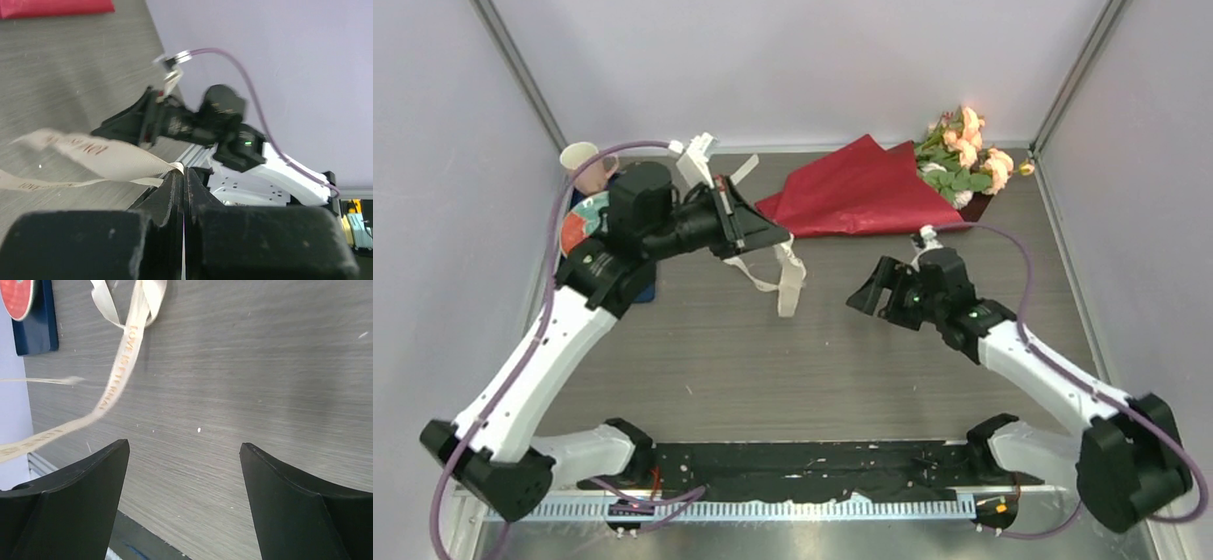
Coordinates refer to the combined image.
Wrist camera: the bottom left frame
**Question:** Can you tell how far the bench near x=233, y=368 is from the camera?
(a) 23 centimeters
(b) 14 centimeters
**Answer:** a

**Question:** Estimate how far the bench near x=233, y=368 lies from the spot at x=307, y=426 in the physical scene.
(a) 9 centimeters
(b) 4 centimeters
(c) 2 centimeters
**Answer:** a

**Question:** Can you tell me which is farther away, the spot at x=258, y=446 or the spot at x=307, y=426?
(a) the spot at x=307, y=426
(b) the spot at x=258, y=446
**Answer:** b

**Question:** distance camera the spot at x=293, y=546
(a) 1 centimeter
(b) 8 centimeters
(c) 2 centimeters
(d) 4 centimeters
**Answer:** b

